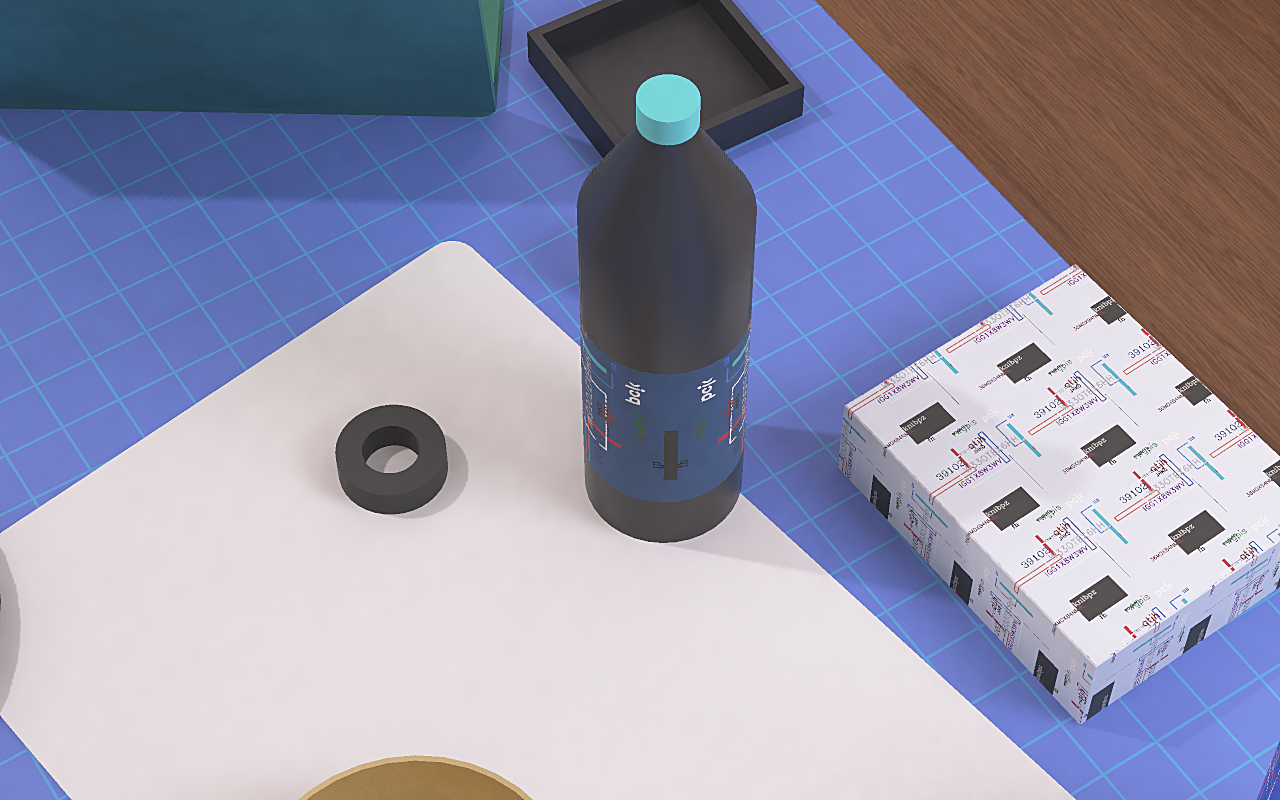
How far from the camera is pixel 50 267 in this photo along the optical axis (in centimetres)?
158.9

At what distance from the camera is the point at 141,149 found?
164.3cm

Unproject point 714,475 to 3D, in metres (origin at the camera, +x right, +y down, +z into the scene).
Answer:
(0.040, 0.040, 1.436)

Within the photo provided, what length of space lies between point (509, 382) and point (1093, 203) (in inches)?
42.68

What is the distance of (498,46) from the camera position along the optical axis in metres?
1.679

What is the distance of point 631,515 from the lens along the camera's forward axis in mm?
1458

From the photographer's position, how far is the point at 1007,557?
4.585 ft

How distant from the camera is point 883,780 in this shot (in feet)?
4.553

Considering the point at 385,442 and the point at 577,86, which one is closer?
the point at 385,442

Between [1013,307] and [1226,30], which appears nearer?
[1013,307]

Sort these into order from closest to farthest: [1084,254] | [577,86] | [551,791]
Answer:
[551,791] → [577,86] → [1084,254]

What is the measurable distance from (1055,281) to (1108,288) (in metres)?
0.943

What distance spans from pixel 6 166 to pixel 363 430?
1.031 feet

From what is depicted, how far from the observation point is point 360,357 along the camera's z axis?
5.080ft

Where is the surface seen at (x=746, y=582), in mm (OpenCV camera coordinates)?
(58, 99, 1459)

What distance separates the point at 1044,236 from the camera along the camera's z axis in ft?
8.084

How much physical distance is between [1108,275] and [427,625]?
1.155 meters
